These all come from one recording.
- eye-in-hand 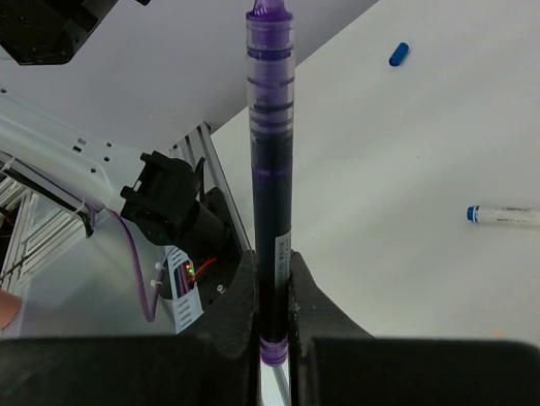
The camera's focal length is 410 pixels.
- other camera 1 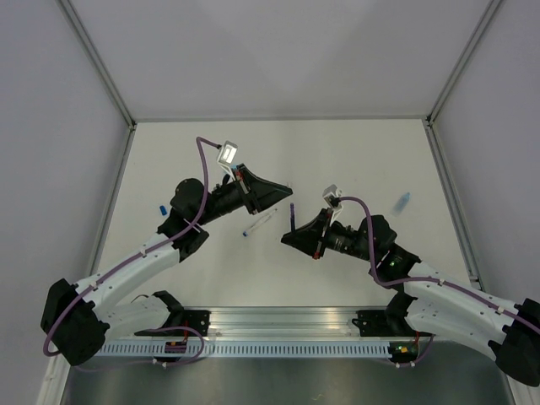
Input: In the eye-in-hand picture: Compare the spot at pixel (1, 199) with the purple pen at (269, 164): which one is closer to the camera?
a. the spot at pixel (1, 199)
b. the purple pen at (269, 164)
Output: b
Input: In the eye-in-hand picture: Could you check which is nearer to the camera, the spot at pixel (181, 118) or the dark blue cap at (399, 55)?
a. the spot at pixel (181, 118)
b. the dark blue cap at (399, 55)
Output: b
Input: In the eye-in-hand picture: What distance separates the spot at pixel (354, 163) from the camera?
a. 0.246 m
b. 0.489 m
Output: b
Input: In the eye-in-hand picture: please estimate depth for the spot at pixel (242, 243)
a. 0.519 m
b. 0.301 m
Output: a
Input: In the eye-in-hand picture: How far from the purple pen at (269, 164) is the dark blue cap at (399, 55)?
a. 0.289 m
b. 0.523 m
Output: b
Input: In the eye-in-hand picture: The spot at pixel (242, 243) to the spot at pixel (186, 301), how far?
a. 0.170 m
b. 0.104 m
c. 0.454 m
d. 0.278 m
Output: b
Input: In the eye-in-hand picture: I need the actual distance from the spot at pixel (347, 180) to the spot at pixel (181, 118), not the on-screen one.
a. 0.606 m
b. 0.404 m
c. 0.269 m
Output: b
